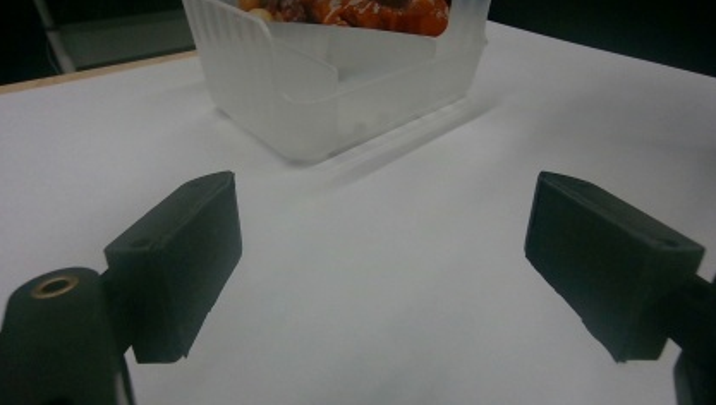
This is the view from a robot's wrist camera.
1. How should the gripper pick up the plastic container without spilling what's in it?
Grip a side wall gently and keep it level.
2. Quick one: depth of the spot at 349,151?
27.6 cm
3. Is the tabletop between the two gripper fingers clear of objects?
Yes, there is only bare white surface between the fingers.
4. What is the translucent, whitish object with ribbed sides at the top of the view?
It is an open plastic bin.
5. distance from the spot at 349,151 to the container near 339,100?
4.7 cm
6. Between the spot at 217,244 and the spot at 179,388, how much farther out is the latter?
5.5 cm
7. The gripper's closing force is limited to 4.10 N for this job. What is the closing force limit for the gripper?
4.10 N
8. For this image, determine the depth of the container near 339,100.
23.9 cm
